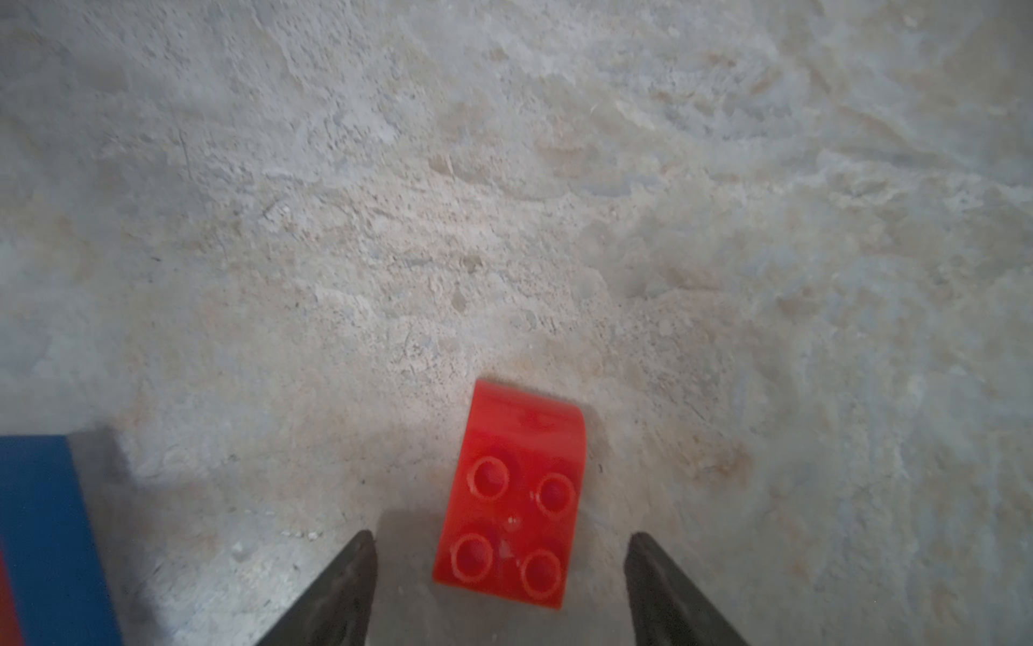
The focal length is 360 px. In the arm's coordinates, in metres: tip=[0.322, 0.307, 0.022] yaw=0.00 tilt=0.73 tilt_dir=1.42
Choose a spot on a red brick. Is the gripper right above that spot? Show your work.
Red brick: at (515, 492)
Spot straight below the gripper: (503, 548)
Error right in the picture: about 0.002 m
Error up in the picture: about 0.013 m
Picture right, in the arm's axes = (cos(yaw), sin(yaw)) = (cos(0.00), sin(0.00)) = (1.000, 0.000)
Picture up, in the arm's axes = (-sin(yaw), cos(yaw)) = (0.000, 1.000)
Move = error right * picture right + error up * picture up = 0.002 * (1.000, 0.000) + 0.013 * (0.000, 1.000) = (0.002, 0.013) m
Target = tip + move = (0.322, 0.307) + (0.002, 0.013) = (0.324, 0.320) m
Distance to move = sqrt(0.002^2 + 0.013^2) = 0.013 m
Lined up (within 0.02 m)? 0.013 < 0.02, so yes
